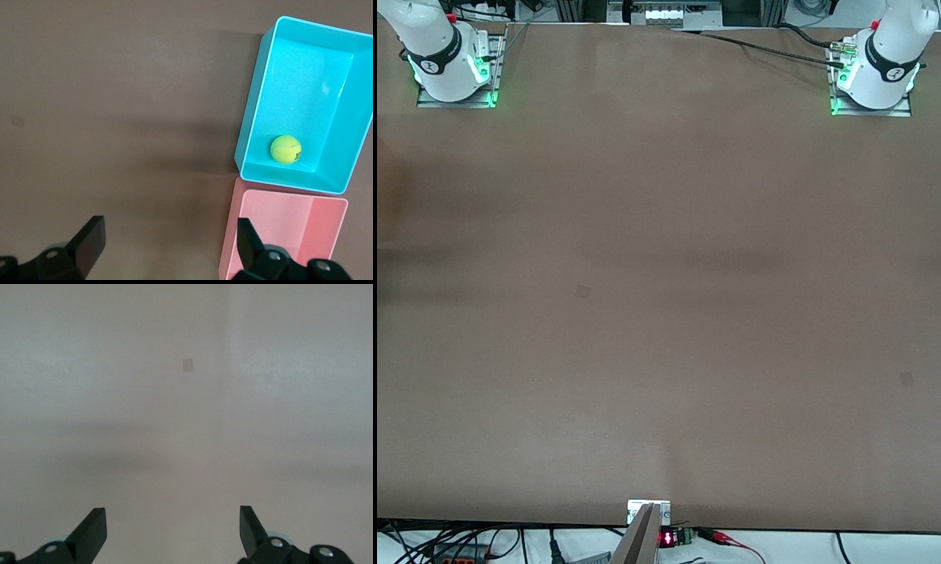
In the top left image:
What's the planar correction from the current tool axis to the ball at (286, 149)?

I'd say 23.4 centimetres right and 0.1 centimetres up.

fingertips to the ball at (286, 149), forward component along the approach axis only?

I'd say 34.0 centimetres.

